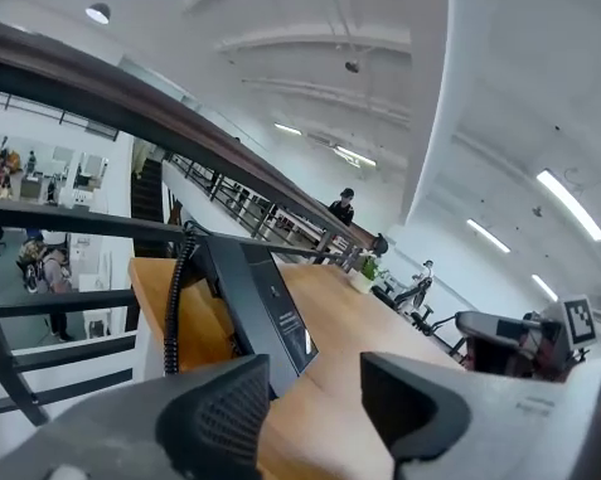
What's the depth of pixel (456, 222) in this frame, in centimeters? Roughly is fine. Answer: 436 cm
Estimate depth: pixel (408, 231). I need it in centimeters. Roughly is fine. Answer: 501 cm
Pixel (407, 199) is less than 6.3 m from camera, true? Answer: yes
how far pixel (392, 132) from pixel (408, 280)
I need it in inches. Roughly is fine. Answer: 151 in
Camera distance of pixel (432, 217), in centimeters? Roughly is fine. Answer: 470 cm
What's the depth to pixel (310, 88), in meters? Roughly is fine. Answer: 3.95 m
